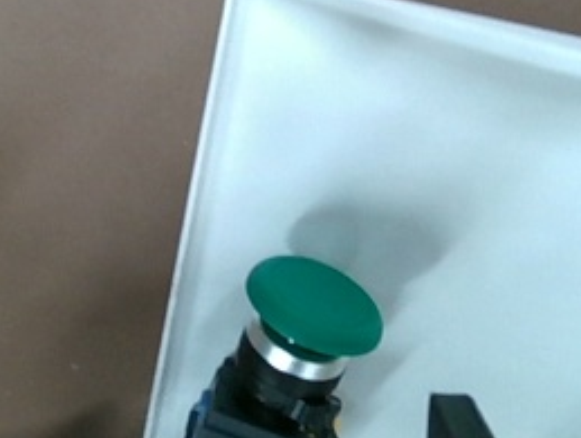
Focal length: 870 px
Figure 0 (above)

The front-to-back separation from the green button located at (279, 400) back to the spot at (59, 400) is 130 millimeters.
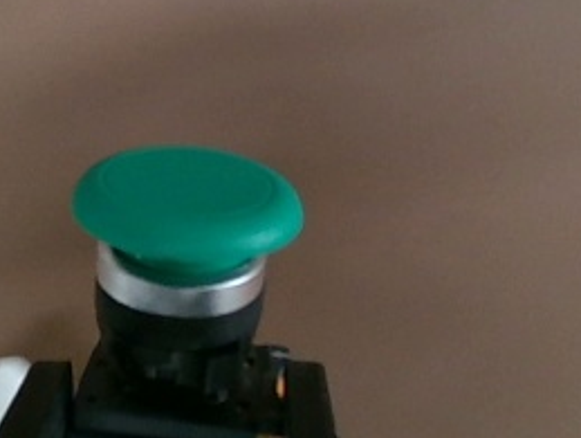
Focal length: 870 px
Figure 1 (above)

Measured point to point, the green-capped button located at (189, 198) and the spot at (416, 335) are 305 millimeters apart.
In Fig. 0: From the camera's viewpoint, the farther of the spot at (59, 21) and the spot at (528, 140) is the spot at (59, 21).
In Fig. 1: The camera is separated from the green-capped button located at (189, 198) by 148 millimeters.
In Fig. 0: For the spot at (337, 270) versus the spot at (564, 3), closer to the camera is the spot at (337, 270).
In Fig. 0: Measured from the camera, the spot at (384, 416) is 277 millimeters away.
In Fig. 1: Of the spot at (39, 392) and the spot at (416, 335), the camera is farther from the spot at (416, 335).
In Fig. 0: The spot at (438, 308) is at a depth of 261 millimeters.
